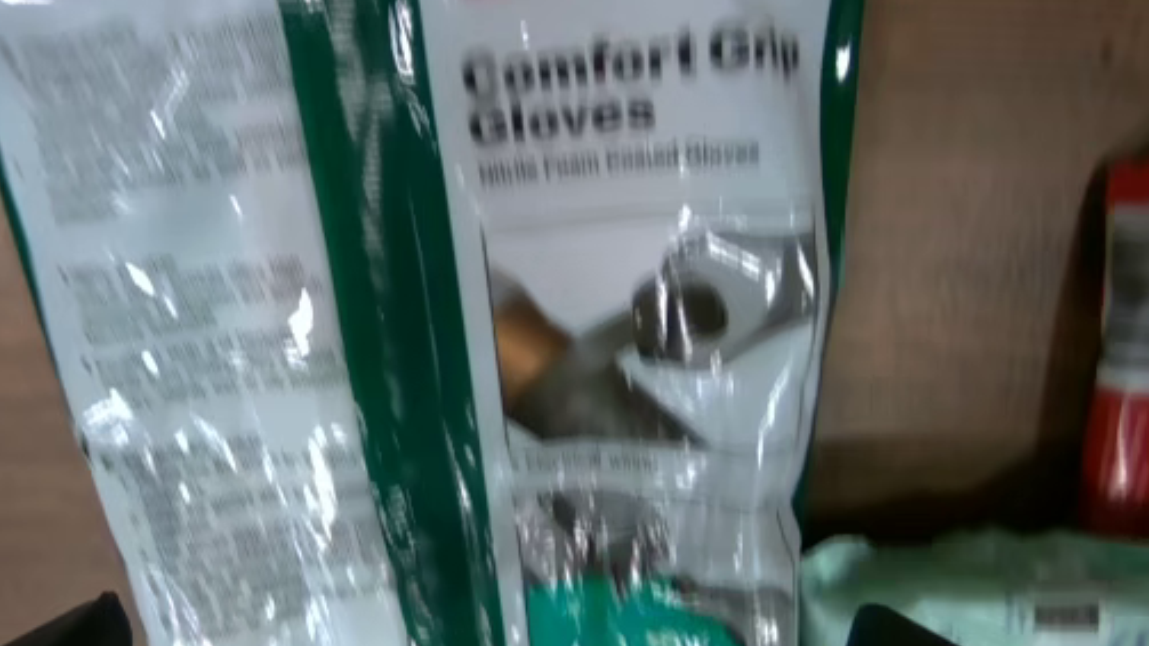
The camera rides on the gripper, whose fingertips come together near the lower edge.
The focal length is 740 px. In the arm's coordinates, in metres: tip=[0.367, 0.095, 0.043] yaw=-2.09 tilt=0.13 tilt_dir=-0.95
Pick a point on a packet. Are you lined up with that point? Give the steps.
Packet: at (576, 115)
Going straight down, the gripper lands at: (474, 502)
Gap right in the picture ~ 0.014 m
Gap up in the picture ~ 0.064 m
Picture right, in the arm's axes = (cos(yaw), sin(yaw)) = (cos(-2.09), sin(-2.09)) = (-0.496, -0.868)
Picture up, in the arm's axes = (-sin(yaw), cos(yaw)) = (0.868, -0.496)
Move = gap right * picture right + gap up * picture up = 0.014 * (-0.496, -0.868) + 0.064 * (0.868, -0.496) = (0.049, -0.044) m
Target = tip + move = (0.367, 0.095) + (0.049, -0.044) = (0.416, 0.051) m
Length of the move = sqrt(0.049**2 + (-0.044)**2) = 0.066 m
Lined up (within 0.02 m)? 0.066 >= 0.02, so no
